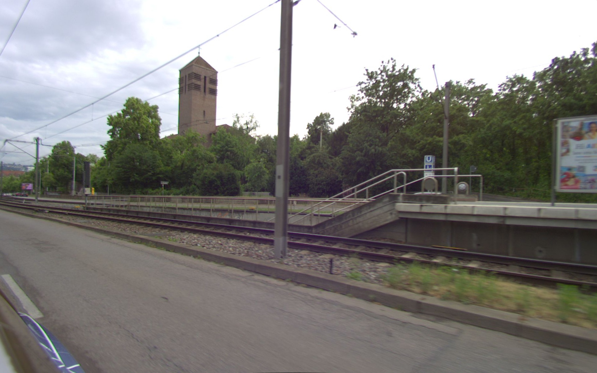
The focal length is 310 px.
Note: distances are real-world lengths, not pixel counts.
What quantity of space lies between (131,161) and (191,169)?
996 cm

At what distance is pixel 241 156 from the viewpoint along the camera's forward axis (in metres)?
56.9

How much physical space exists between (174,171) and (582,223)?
184 ft

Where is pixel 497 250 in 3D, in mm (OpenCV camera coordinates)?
(4869, 1512, 7423)

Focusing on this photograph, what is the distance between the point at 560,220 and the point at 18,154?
4875cm

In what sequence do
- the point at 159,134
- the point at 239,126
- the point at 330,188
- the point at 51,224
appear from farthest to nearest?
1. the point at 239,126
2. the point at 159,134
3. the point at 330,188
4. the point at 51,224

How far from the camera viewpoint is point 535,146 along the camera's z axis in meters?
33.3

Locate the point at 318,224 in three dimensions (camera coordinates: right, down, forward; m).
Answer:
(0.84, 1.30, 10.51)

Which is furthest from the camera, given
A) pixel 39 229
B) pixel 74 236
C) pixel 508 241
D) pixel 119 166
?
pixel 119 166

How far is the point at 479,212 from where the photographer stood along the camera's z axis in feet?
23.3

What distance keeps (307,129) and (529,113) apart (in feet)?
110

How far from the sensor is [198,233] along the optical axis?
10348 mm

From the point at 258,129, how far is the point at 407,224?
5791 centimetres

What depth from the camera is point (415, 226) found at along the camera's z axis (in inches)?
342

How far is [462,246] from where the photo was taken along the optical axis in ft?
25.8

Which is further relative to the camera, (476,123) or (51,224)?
(476,123)

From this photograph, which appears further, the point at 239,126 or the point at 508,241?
the point at 239,126

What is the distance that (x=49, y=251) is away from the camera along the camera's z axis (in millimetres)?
7993

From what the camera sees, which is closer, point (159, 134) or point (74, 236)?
point (74, 236)

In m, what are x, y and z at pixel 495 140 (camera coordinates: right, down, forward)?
(23.23, -5.01, 35.74)

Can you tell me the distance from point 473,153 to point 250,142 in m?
35.2

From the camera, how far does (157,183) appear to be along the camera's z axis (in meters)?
53.3

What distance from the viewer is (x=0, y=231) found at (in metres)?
12.3
